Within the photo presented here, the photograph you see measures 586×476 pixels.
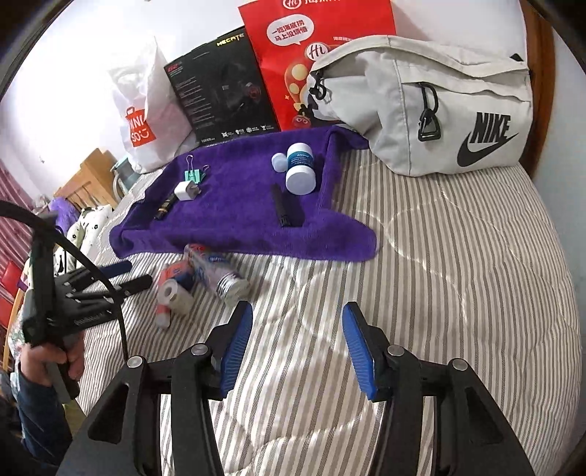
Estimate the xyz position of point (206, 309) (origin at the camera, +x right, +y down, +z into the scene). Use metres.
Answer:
(-0.095, 0.064, 0.215)

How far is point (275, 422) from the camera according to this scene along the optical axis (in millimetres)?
138

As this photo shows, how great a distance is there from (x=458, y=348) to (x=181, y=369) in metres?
0.191

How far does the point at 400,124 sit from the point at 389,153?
0.155 ft

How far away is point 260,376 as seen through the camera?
0.539 feet

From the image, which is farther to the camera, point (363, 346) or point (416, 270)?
point (416, 270)

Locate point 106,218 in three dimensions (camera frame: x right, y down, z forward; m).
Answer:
(-0.988, -0.158, 0.841)

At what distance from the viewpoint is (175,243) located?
0.256 meters

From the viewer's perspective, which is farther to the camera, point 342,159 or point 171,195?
point 171,195

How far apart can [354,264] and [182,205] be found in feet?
0.946

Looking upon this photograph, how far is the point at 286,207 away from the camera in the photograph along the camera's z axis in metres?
0.241

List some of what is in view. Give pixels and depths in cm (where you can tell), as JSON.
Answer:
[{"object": "bed", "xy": [458, 293], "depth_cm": 16.3}, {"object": "black comb", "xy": [284, 205]}]

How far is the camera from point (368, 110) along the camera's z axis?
0.226 metres

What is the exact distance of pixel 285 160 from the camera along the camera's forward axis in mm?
301

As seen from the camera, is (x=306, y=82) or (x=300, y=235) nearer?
(x=300, y=235)

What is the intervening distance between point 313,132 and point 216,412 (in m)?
0.369

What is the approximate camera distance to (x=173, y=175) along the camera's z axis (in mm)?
384

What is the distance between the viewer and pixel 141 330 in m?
0.215
